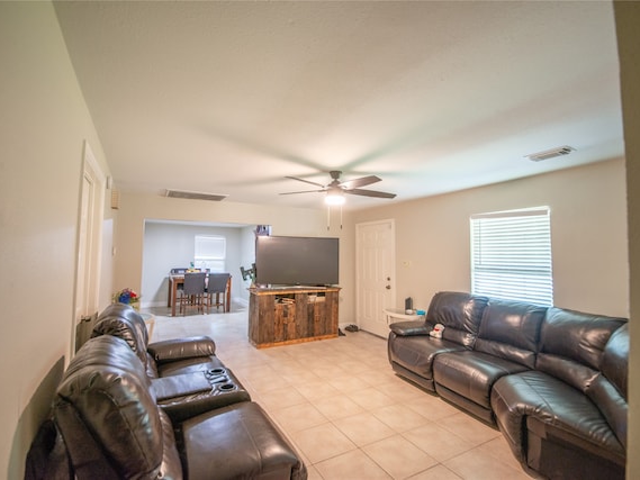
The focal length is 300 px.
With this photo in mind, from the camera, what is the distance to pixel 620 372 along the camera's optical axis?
2043 mm

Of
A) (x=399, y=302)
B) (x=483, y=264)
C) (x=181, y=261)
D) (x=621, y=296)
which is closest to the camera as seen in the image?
(x=621, y=296)

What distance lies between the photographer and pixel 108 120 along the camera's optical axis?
6.67 feet

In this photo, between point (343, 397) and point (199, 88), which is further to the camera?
point (343, 397)

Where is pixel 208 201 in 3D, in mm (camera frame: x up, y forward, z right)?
(628, 4878, -1831)

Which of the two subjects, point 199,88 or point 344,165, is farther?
point 344,165

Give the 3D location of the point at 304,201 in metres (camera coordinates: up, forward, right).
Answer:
(0.65, 5.07, -0.28)

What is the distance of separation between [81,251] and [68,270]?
2.92 feet

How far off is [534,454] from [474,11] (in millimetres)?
2584

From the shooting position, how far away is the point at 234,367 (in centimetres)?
384

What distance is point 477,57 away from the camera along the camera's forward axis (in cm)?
143

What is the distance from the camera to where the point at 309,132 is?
2.22m

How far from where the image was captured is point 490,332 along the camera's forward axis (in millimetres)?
3254

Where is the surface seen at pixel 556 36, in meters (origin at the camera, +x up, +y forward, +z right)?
(0.85, 1.30, 0.98)

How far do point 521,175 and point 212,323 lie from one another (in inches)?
229

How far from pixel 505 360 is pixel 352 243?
3613 millimetres

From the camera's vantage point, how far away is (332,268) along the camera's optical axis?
5.44m

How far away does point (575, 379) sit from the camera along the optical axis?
2.44 m

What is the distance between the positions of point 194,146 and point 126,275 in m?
2.82

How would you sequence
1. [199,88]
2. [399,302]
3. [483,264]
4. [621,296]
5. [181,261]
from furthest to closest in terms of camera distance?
[181,261] > [399,302] > [483,264] > [621,296] > [199,88]

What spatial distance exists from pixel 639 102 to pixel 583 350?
8.81 ft

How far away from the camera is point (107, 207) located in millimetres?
3186

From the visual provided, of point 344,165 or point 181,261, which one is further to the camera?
point 181,261
